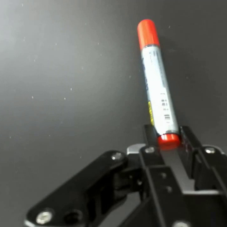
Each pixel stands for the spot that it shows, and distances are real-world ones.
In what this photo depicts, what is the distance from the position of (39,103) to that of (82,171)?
0.466 ft

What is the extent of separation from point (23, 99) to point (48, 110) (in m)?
0.027

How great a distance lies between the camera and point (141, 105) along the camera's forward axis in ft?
0.738

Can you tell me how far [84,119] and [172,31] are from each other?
4.94 inches

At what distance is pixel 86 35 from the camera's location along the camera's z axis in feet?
0.779

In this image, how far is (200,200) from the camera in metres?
0.090

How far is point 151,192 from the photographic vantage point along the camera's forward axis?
8.8 centimetres

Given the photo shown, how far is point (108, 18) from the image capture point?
0.780 ft

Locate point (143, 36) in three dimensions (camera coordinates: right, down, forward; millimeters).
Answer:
(27, -68, 204)

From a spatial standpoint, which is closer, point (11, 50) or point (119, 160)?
point (119, 160)

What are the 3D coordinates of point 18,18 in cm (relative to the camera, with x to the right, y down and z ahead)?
(-9.7, -9.8, 24.5)

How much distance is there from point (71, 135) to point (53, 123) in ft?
0.073

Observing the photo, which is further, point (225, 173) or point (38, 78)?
point (38, 78)

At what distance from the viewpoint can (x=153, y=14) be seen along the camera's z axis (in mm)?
235

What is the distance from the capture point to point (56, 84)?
0.234 m

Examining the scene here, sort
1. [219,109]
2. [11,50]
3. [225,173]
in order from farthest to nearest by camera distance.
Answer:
[11,50], [219,109], [225,173]

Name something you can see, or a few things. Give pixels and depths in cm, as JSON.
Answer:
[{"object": "marker", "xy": [159, 85], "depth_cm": 17.6}]

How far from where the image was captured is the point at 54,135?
22.8 centimetres
